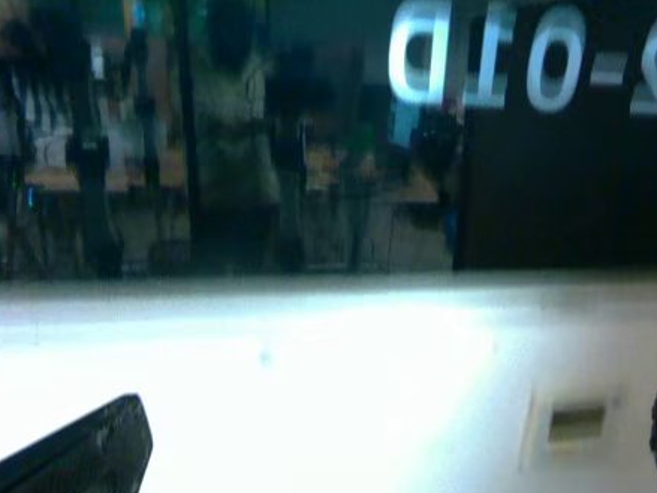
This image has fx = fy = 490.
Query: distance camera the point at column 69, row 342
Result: roughly 55.6 cm
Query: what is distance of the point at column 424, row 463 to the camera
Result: roughly 64.5 cm
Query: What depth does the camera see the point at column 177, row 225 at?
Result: roughly 56.4 cm
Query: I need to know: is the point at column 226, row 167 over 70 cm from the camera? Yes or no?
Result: no
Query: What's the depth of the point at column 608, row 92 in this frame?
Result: roughly 53.2 cm
